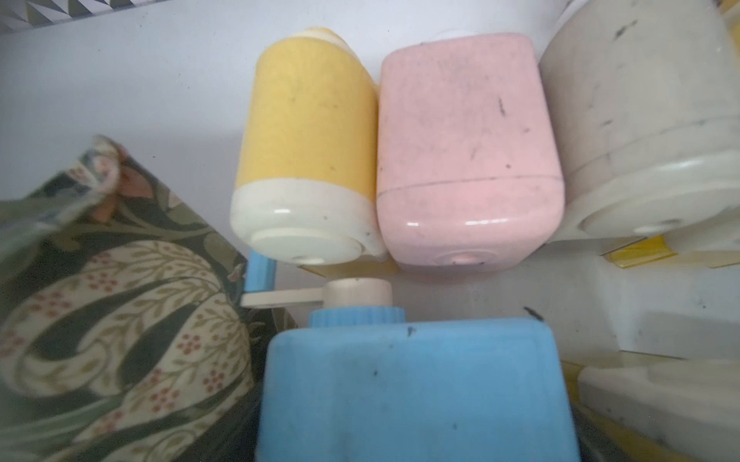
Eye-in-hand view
### Which of these is closer to the viewer: the point at <111, 88> or the point at <419, 210>?
[A] the point at <111, 88>
[B] the point at <419, 210>
[B]

### Which of these is closer to the viewer: the point at <664, 108> or the point at <398, 65>?
[A] the point at <664, 108>
[B] the point at <398, 65>
[A]

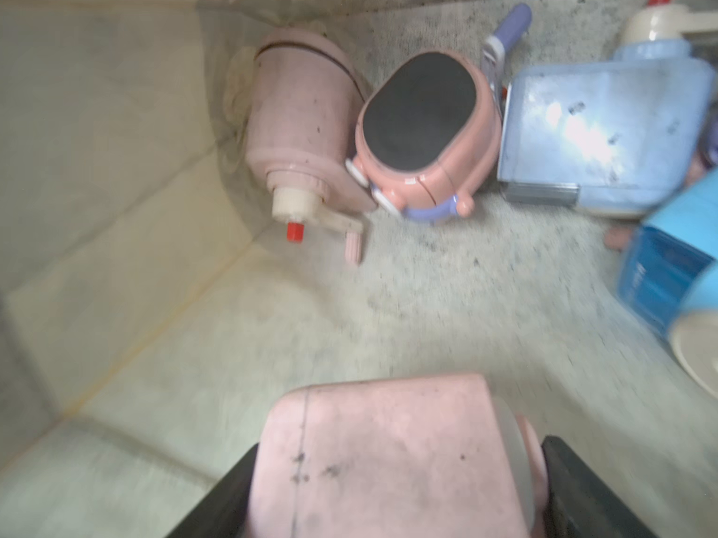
### Which of these is closer to the viewer: the point at <647, 331> or the point at <355, 526>?
[A] the point at <355, 526>
[B] the point at <647, 331>
[A]

### Which of these is closer to the viewer: the point at <466, 246> or the point at <395, 389>?
[A] the point at <395, 389>
[B] the point at <466, 246>
[A]

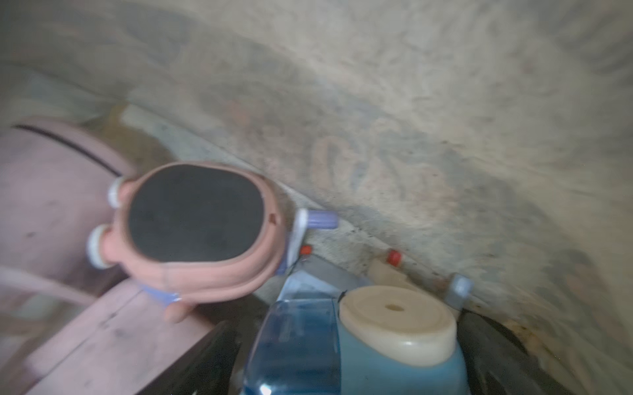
### Which of these is closer to the viewer: the point at <173, 258> or the point at <514, 373>?
[A] the point at <173, 258>
[B] the point at <514, 373>
[B]

### Which of these is closer to the viewer: the point at <151, 215> or the point at <177, 364>?
[A] the point at <151, 215>
[B] the point at <177, 364>
[B]

